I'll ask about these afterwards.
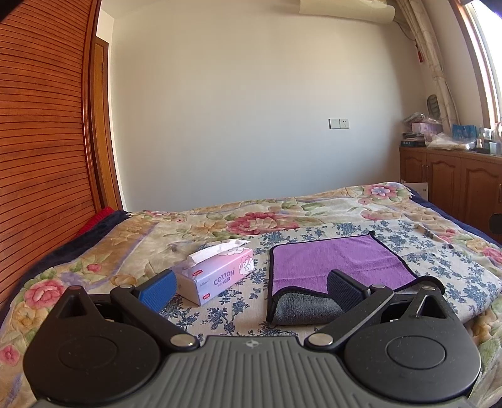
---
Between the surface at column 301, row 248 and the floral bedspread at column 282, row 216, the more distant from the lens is the floral bedspread at column 282, row 216.
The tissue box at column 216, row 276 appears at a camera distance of 399mm.
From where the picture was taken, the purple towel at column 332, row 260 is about 477mm away.
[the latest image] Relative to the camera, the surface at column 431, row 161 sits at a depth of 1267mm.
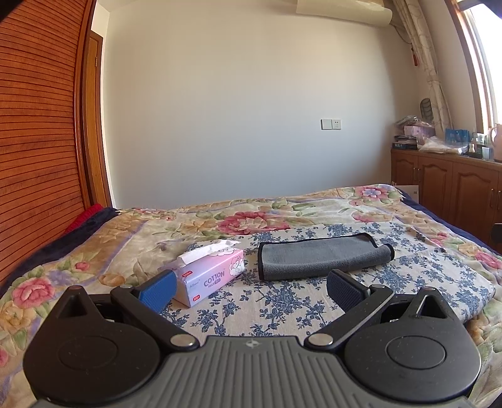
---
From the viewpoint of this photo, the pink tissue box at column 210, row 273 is 394mm away.
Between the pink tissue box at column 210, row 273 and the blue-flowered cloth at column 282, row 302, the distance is 132mm.
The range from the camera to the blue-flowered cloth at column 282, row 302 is 367mm.
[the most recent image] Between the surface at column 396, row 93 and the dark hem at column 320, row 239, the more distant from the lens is the surface at column 396, row 93.
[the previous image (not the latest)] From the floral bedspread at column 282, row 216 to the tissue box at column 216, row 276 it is 552mm.
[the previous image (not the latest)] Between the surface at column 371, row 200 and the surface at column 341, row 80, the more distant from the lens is the surface at column 341, row 80.
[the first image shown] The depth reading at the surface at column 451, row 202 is 1117mm.
